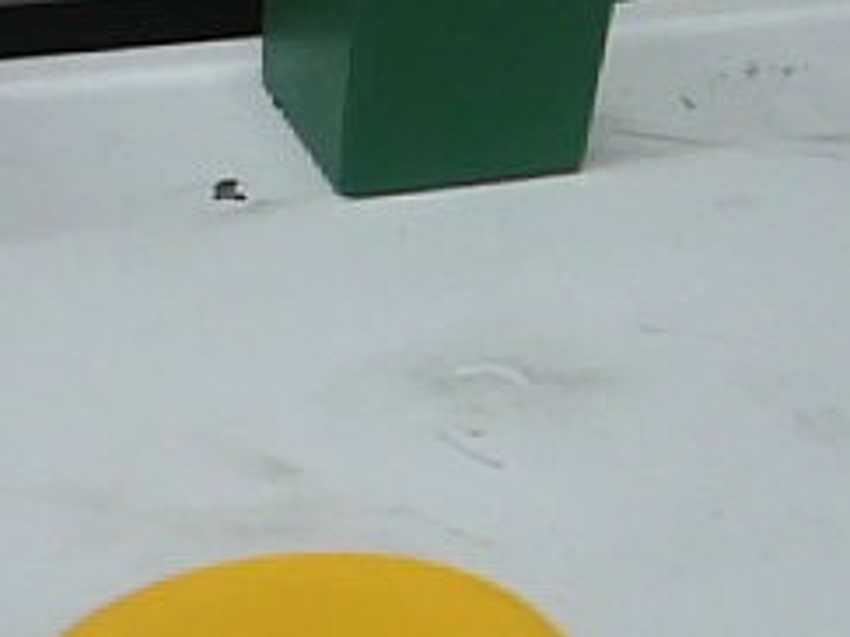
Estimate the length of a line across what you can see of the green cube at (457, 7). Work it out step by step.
Real span ≈ 6.4 cm
Edge pixels: (267, 7), (610, 7)
Span in the image = 610 - 267 = 343 px
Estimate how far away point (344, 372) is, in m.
0.265
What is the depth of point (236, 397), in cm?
25.8
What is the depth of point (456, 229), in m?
0.302
